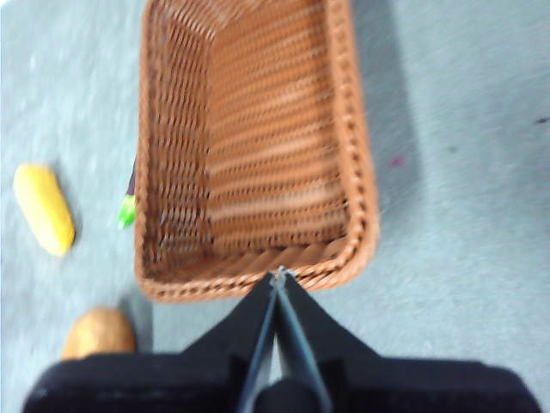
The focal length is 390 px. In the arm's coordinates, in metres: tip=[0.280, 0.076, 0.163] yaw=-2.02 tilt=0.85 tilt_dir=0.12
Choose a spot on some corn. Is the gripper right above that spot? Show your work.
Corn: pixel (43, 209)
Spot straight below the gripper: (397, 305)
Gap right in the picture ≈ -0.371 m
Gap up in the picture ≈ 0.108 m
Picture right, in the arm's axes = (cos(yaw), sin(yaw)) = (cos(-2.02), sin(-2.02)) = (-0.434, -0.901)
Picture up, in the arm's axes = (-sin(yaw), cos(yaw)) = (0.901, -0.434)
Move = gap right · picture right + gap up · picture up = -0.371 · (-0.434, -0.901) + 0.108 · (0.901, -0.434) = (0.258, 0.287) m
Goal = tip + move = (0.280, 0.076) + (0.258, 0.287) = (0.538, 0.363) m
Distance to move = √(0.258² + 0.287²) = 0.386 m
Lined up (within 0.02 m)? 0.386 ≥ 0.02, so no
